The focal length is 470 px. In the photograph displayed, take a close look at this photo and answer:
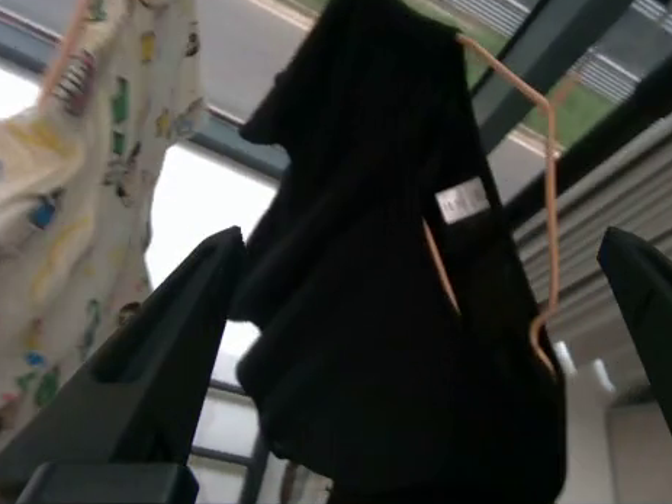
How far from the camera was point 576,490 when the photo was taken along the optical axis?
142.8 cm

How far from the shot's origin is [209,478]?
1.143 metres

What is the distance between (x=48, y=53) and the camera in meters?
1.414

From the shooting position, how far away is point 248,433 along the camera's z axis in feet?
3.987

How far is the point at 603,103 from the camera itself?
3.837ft
